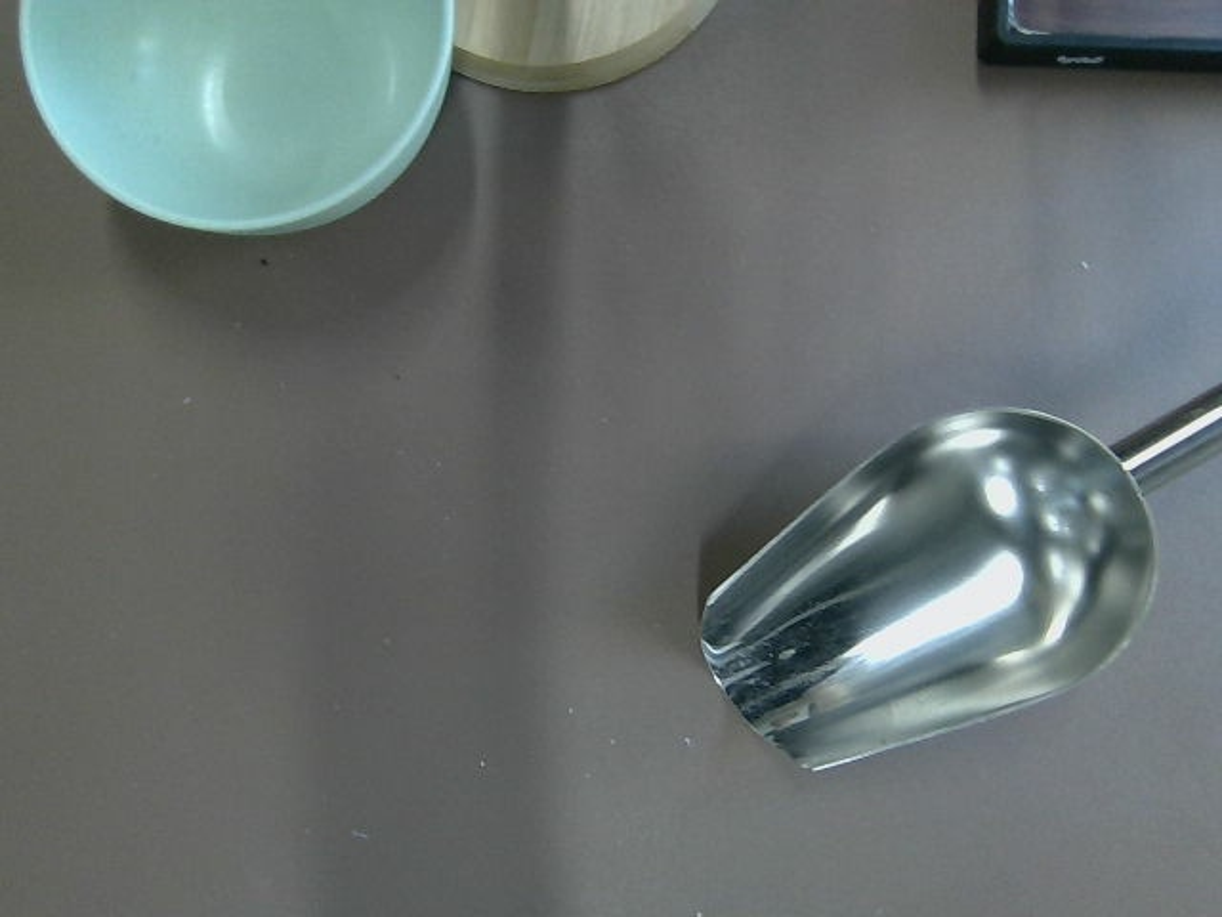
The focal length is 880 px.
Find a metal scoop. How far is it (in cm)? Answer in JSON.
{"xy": [969, 574], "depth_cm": 29.2}
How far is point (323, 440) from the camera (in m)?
0.324
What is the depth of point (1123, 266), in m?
0.322
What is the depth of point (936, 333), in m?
0.322
